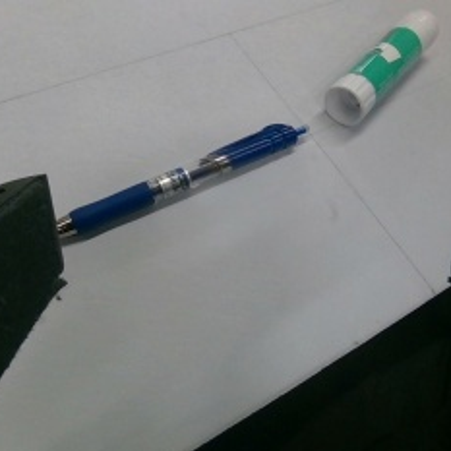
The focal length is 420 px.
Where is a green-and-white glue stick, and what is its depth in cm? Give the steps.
Position in the image: (362, 86)
Edges: (369, 53), (396, 80)
Apparent size = sqrt((396 - 369)^2 + (80 - 53)^2) = 38 px
Physical size ≈ 2.2 cm
Depth = focal length * physical size / apparent size = 420 * 2.2 / 38 = 24.3 cm
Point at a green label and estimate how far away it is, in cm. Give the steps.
Position in the image: (384, 64)
Edges: (377, 46), (403, 72)
Apparent size = sqrt((403 - 377)^2 + (72 - 46)^2) = 37 px
Physical size ≈ 2.2 cm
Depth = focal length * physical size / apparent size = 420 * 2.2 / 37 = 25.0 cm
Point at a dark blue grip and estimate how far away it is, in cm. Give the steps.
Position in the image: (93, 217)
Edges: (74, 224), (152, 192)
Apparent size = sqrt((152 - 74)^2 + (224 - 192)^2) = 84 px
Physical size ≈ 3.8 cm
Depth = focal length * physical size / apparent size = 420 * 3.8 / 84 = 19.0 cm
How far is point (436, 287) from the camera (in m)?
0.205
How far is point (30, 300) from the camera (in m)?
0.081
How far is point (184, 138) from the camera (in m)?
0.228
